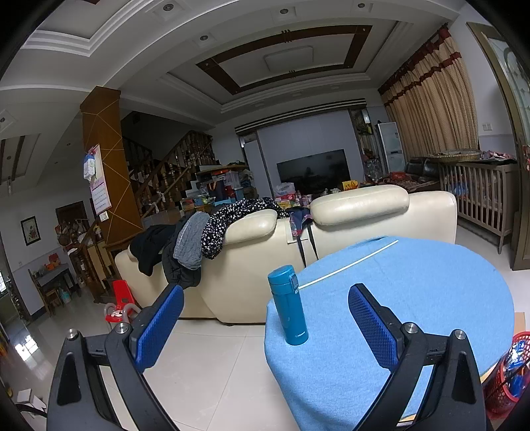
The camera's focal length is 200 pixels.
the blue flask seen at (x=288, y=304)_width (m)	0.06
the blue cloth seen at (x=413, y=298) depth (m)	0.47
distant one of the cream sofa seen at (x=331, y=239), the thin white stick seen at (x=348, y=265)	cream sofa
